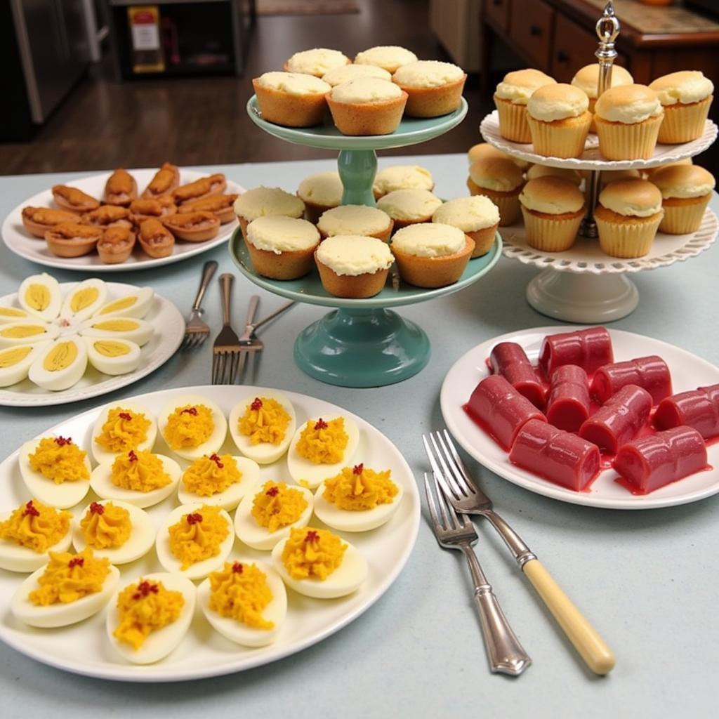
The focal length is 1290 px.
Input: Range to the cake stand base near (362,349) in inches? Round it.
Output: 41 in.
Input: From end to end, how long is the cake stand base near (362,349) in inches? Round it.
Output: 4 in.
Input: is the cupcake near (431,253) thinner than 4 in across
(yes/no)
Output: Yes.
Input: Would a 3 in slot accommodate the sliced egg white near (59,607) widthwise? (yes/no)
Output: Yes.
Input: What depth would a depth sensor at the camera report for the silver fork near (521,552) in inches? Round it.
Output: 33 in.
Input: Compute the depth of the cupcake near (431,253) in camera coordinates. [inches] Round it.
Output: 38 in.
Input: Let me know the depth of the brown pastry near (45,219). [inches] Round it.
Output: 49 in.
